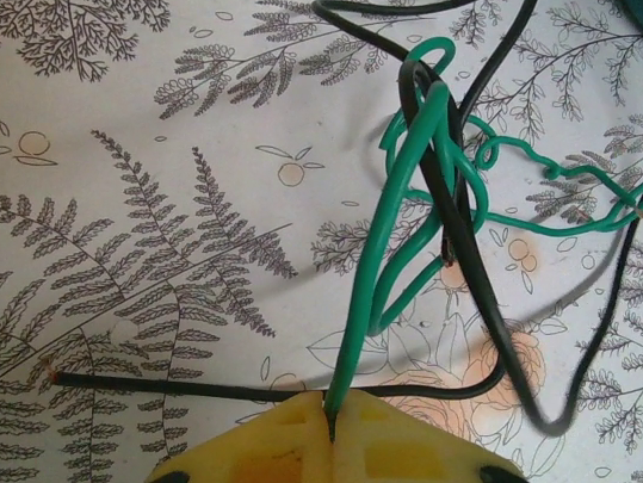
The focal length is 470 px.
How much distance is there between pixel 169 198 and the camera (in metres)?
0.136

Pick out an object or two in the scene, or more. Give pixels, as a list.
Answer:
- green cable (385, 214)

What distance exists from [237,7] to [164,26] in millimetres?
26

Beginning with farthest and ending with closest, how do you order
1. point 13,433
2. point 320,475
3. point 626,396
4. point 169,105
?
point 626,396, point 169,105, point 13,433, point 320,475

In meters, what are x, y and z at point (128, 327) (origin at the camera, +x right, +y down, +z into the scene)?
(-0.052, 0.023, 0.126)

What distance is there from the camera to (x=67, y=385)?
0.119 meters

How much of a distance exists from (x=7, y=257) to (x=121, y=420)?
5.2 cm

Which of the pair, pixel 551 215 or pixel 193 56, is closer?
pixel 193 56

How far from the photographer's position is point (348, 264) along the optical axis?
14.8 centimetres

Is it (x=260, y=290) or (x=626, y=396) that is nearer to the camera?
(x=260, y=290)

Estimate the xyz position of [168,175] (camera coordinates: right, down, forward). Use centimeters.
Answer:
(-4.5, -1.9, 13.8)

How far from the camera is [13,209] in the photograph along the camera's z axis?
0.406ft

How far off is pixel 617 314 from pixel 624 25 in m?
0.135

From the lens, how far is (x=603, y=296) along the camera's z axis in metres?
0.175

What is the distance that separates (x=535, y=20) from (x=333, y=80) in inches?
3.96

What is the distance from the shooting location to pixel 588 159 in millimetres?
188

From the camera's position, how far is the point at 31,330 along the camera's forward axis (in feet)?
0.390

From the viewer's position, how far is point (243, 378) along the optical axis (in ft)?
0.431
